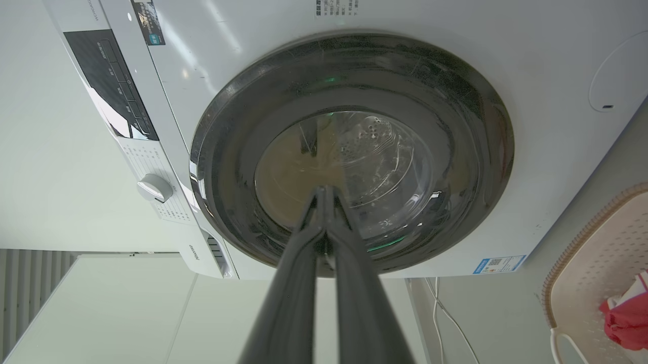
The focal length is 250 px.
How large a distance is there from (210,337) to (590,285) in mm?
1536

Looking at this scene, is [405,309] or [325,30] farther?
[405,309]

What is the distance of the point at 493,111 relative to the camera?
1.068ft

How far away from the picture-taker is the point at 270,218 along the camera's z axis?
483 mm

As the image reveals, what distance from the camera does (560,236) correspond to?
0.508m

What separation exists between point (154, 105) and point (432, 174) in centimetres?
44.9

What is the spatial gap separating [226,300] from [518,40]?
166.1cm

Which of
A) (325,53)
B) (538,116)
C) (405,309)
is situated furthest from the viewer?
(405,309)

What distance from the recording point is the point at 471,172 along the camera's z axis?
0.379 meters

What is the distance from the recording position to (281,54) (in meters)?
0.292

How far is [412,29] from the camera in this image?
28.8cm

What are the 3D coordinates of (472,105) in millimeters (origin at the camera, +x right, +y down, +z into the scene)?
(190, -94, 314)

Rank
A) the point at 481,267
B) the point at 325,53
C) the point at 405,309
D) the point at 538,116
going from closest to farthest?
the point at 325,53 → the point at 538,116 → the point at 481,267 → the point at 405,309

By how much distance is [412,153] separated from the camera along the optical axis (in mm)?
415

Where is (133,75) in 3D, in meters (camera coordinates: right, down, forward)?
(-0.271, -0.150, 0.353)

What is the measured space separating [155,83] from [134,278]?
172.2 centimetres

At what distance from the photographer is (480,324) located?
800 mm

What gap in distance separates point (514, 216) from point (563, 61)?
0.937 ft

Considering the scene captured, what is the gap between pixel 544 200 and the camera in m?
0.458

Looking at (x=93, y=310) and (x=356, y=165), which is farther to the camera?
(x=93, y=310)

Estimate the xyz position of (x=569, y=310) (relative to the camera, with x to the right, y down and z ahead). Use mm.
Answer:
(415, 219, 398)

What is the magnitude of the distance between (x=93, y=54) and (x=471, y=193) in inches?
24.03

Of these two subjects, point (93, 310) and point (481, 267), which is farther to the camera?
point (93, 310)
